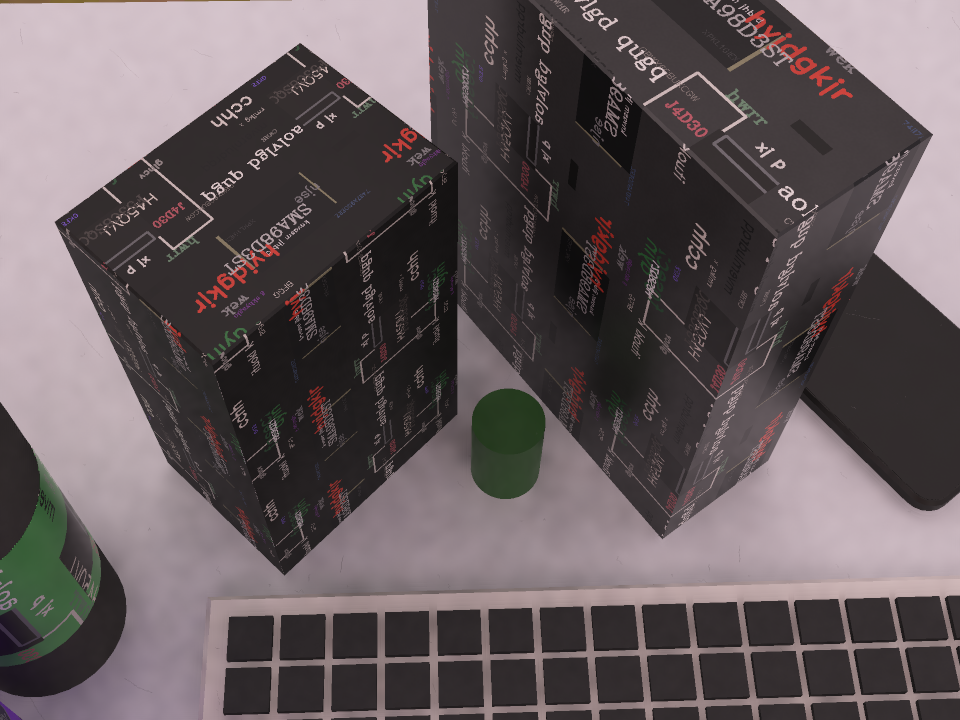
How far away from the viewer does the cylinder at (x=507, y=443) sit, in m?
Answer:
0.471 metres
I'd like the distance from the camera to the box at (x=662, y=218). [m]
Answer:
0.361 metres
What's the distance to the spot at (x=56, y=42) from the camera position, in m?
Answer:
0.621 metres
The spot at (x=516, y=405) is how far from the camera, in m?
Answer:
0.479 metres
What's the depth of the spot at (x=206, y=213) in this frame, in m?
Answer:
0.367 metres
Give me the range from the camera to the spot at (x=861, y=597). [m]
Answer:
0.473 metres
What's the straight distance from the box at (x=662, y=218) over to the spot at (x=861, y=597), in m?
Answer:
0.193 metres
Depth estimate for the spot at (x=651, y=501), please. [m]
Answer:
0.485 metres
